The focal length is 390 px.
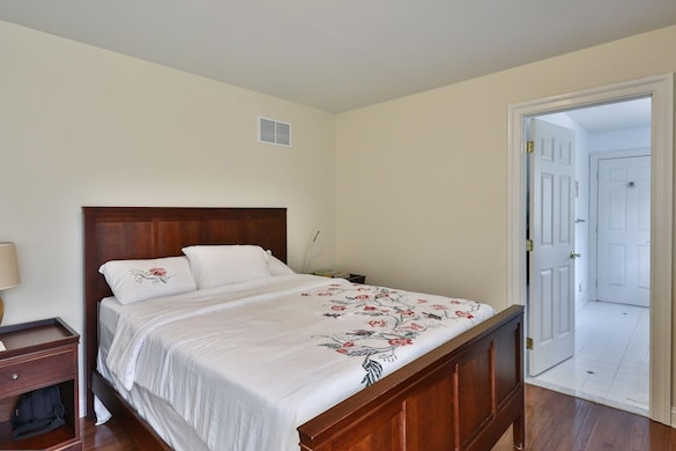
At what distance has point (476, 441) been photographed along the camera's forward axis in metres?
1.76

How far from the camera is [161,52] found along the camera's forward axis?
268cm

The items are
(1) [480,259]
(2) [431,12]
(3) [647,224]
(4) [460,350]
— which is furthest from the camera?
(3) [647,224]

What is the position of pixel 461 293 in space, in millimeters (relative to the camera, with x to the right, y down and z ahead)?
(1057, 579, 3360)

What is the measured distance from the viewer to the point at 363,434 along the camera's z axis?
3.82 ft

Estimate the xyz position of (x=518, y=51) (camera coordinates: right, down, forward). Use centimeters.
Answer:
(124, -119, 271)

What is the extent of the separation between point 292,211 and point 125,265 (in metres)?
1.72

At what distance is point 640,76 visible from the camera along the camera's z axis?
97.9 inches

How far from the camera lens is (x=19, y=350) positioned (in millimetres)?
1899

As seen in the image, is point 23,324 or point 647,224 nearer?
point 23,324

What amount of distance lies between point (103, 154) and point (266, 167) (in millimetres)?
1363

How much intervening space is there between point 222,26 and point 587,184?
551 cm

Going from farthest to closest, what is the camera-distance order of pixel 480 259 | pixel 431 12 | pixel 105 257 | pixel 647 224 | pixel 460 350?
1. pixel 647 224
2. pixel 480 259
3. pixel 105 257
4. pixel 431 12
5. pixel 460 350

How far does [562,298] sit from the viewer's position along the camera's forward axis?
3.44 m

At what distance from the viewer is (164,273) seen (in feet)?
8.49

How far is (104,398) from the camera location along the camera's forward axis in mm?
2317

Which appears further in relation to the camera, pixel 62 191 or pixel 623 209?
pixel 623 209

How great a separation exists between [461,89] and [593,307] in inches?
155

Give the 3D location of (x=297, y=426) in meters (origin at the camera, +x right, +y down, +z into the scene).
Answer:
(-0.12, 0.58, 1.14)

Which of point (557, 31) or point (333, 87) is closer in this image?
point (557, 31)

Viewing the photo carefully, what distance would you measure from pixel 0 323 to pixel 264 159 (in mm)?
2220

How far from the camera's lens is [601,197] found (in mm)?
5663

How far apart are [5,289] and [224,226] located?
1.47 metres
